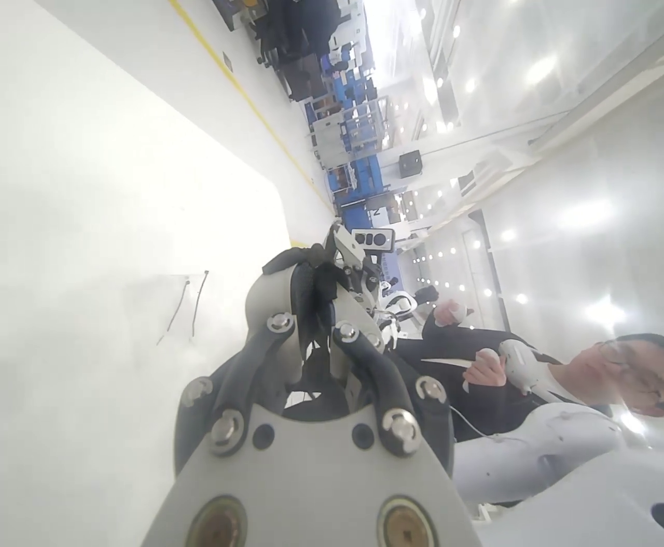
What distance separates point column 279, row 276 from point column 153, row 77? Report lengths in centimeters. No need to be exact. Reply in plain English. Going straight from point column 279, row 276 to point column 153, row 77 covers 177 cm.
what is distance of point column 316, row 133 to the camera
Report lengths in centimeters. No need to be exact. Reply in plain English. Looking through the camera, point column 316, row 133 is about 519 cm away.
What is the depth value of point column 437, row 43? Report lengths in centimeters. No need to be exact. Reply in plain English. Point column 437, row 43 has a depth from the camera of 518 cm.
